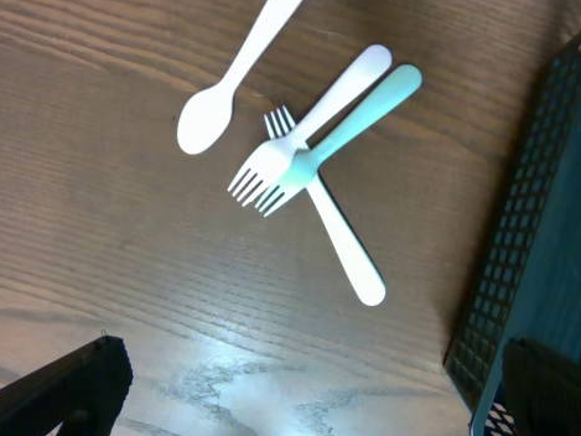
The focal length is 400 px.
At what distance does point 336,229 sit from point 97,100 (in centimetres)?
20.0

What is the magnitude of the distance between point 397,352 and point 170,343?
0.561 ft

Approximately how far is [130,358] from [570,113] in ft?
1.11

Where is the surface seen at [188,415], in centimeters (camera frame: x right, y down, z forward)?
(-7.6, 14.8, 30.4)

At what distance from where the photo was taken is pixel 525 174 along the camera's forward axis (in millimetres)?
268

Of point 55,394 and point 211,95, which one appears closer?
point 55,394

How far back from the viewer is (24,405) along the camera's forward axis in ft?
0.21

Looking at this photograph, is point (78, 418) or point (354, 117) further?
point (354, 117)

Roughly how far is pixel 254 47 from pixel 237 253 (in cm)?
15.4

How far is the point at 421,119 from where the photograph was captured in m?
0.30

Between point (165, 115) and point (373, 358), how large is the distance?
9.45 inches

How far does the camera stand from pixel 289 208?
30.2cm

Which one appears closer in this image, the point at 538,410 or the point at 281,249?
the point at 538,410

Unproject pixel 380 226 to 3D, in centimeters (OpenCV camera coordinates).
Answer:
(6.9, 0.6, 30.3)

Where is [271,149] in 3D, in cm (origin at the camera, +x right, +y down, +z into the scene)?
(-1.3, -4.8, 28.4)

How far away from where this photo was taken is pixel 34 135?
302 mm

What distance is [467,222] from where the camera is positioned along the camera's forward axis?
0.30 metres

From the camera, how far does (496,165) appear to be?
0.995ft

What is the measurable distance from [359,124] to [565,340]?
0.755 ft

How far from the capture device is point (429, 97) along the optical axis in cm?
30.2

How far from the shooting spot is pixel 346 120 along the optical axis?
0.983ft
